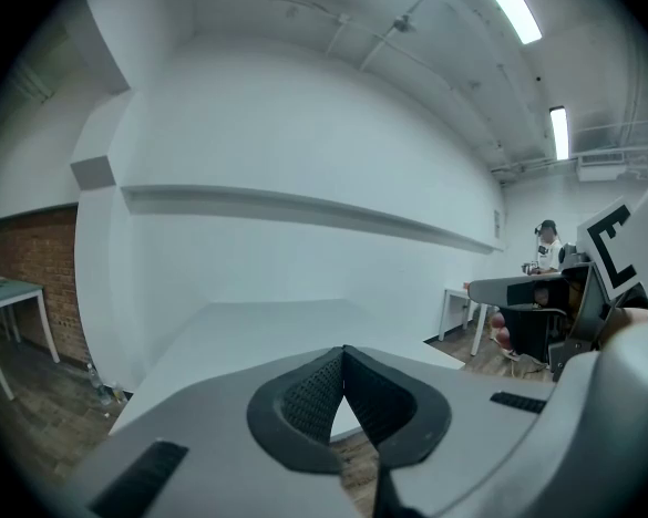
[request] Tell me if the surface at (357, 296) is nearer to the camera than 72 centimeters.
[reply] No
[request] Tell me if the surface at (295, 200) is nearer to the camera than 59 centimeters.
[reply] No
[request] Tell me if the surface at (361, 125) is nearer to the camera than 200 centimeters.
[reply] Yes
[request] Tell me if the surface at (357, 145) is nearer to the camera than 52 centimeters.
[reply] No
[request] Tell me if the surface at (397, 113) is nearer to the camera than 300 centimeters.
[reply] Yes
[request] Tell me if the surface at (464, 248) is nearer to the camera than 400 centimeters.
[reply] Yes
